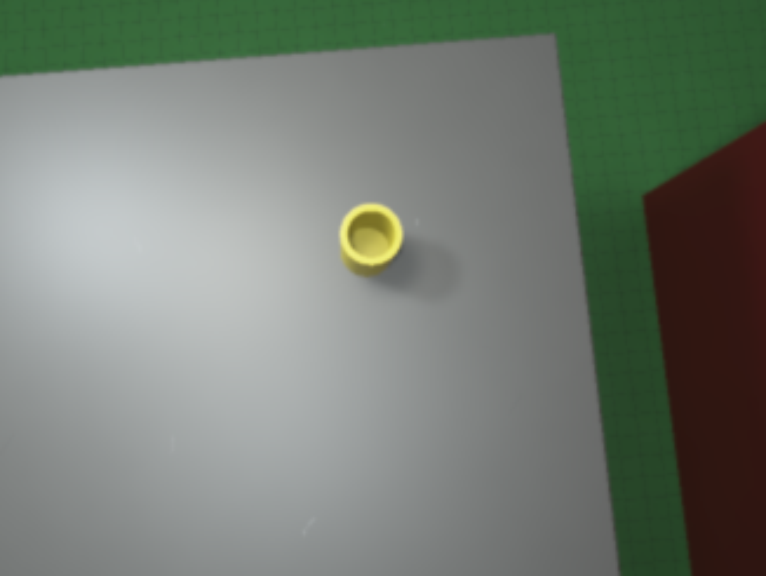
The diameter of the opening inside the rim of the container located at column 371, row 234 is 1.3 inches.
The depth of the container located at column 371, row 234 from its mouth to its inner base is 2.2 inches.
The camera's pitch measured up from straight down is 9°.
